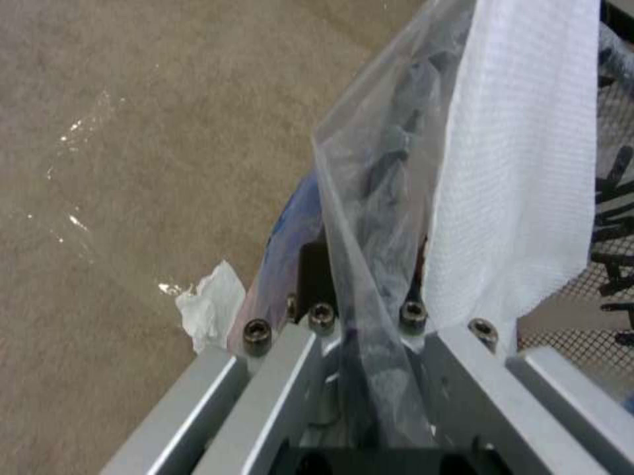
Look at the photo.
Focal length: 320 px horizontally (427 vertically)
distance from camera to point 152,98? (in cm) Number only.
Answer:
55.8
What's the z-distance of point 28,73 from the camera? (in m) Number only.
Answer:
0.519
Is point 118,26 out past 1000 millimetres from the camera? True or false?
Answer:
False.
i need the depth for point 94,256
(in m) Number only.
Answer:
0.437
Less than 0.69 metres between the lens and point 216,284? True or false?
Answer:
True.
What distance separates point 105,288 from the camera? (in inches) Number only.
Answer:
16.7
